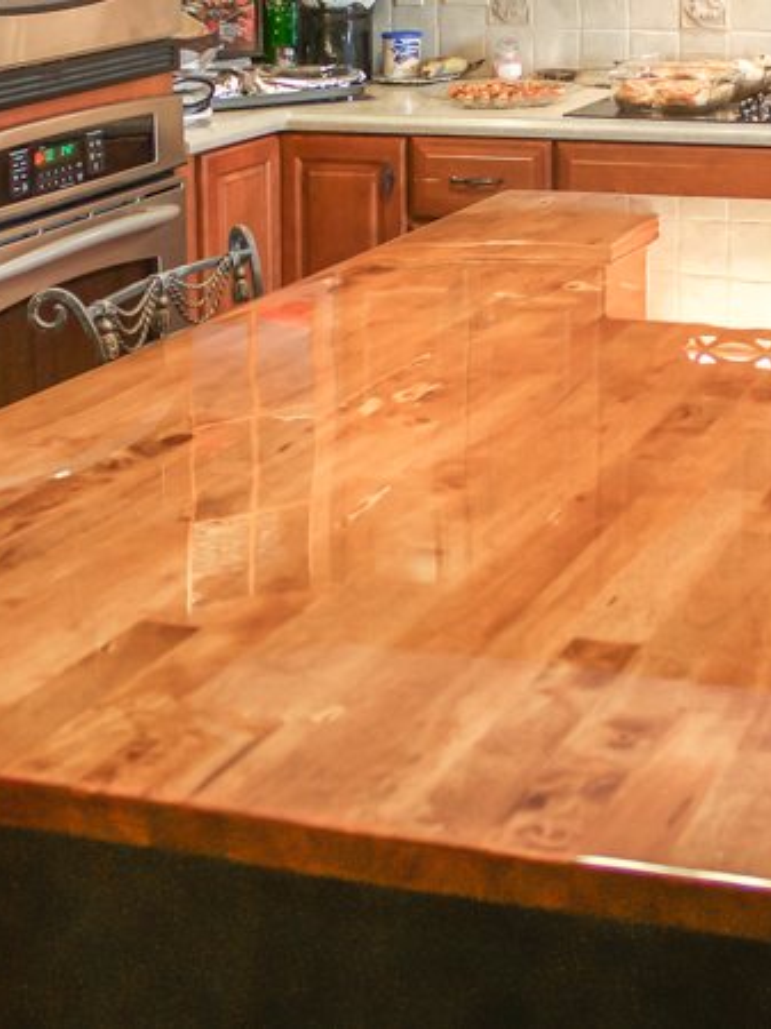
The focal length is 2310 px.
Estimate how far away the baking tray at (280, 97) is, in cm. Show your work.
Edge pixels: (213, 103), (363, 92)
Real size ≈ 34.3 cm
Size in pixels = √((363 − 213)² + (103 − 92)²) = 150 px
Depth = focal length × real size / size in pixels = 2310 × 34.3 / 150 = 528.2 cm
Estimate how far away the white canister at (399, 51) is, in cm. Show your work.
Edge pixels: (402, 29), (402, 79)
Real size ≈ 12.1 cm
Size in pixels = 79 − 29 = 50 px
Depth = focal length × real size / size in pixels = 2310 × 12.1 / 50 = 559.0 cm
